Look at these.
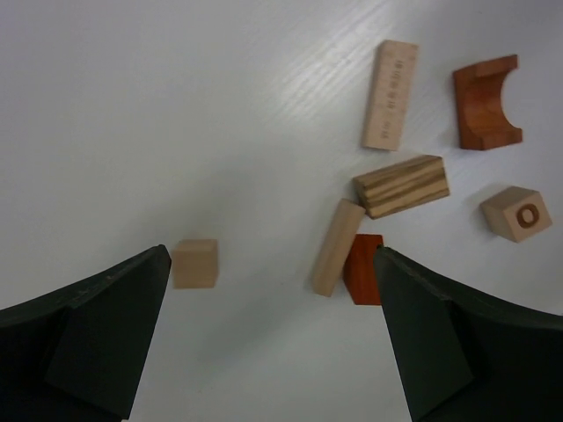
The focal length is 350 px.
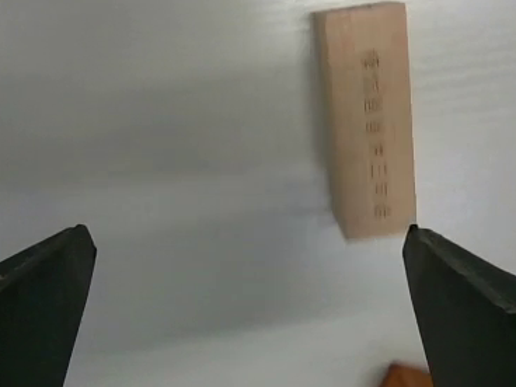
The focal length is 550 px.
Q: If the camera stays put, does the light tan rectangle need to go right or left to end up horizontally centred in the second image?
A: Left.
